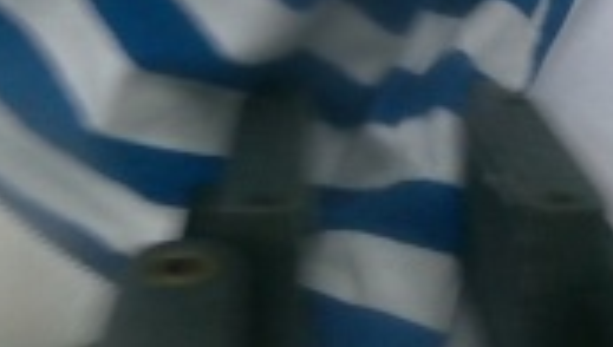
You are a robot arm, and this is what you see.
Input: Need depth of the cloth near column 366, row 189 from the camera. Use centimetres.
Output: 9.9 cm
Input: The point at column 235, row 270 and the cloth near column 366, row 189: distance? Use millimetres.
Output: 31 mm
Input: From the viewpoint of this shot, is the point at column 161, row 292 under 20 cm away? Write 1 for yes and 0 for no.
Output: 1
